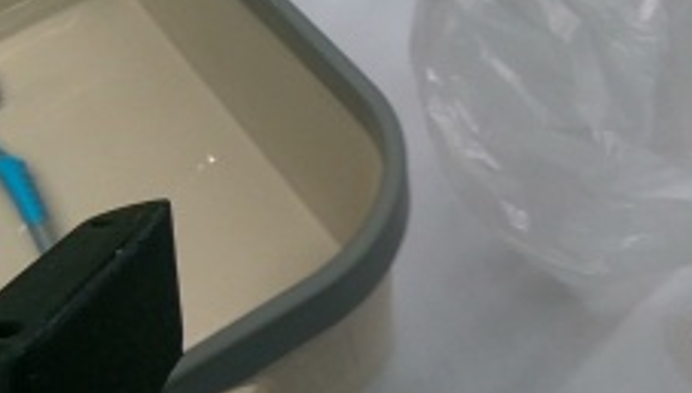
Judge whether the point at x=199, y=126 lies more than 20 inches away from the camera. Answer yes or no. no
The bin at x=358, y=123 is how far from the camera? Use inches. 6.2 inches
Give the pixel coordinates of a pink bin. not in this picture
